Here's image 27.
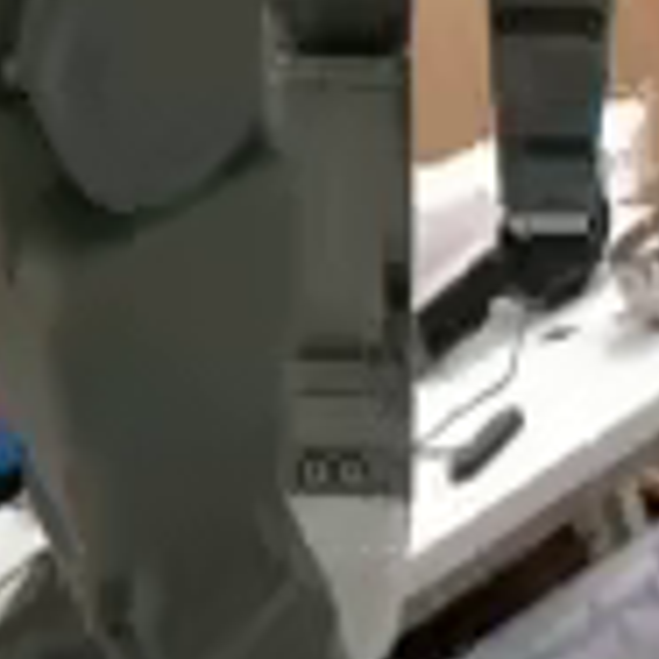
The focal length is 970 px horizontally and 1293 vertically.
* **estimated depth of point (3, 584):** 1041 millimeters
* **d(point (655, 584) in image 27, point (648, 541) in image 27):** 24 millimeters
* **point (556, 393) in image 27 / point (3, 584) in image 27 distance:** 625 millimeters
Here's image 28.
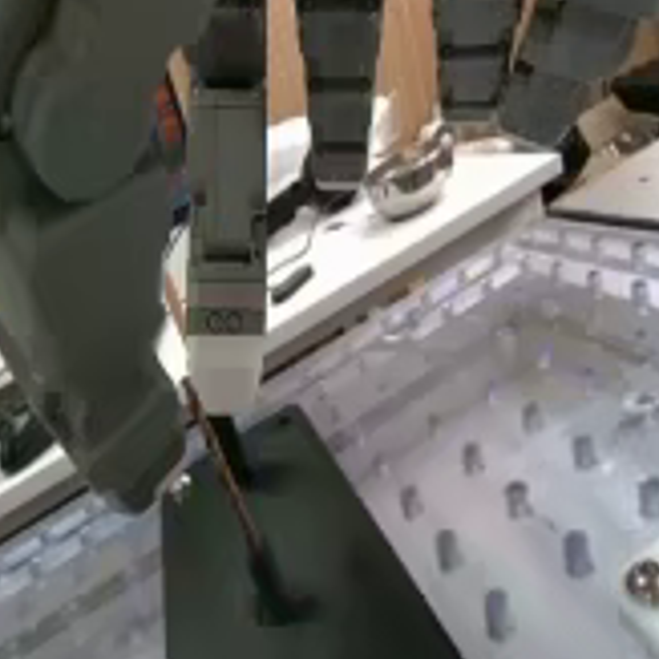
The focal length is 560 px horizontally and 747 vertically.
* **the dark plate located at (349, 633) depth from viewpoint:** 141 millimeters
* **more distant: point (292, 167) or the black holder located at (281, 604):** point (292, 167)
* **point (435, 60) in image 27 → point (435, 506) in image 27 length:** 1954 millimeters
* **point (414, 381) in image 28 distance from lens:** 248 millimeters
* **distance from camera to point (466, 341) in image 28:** 260 millimeters
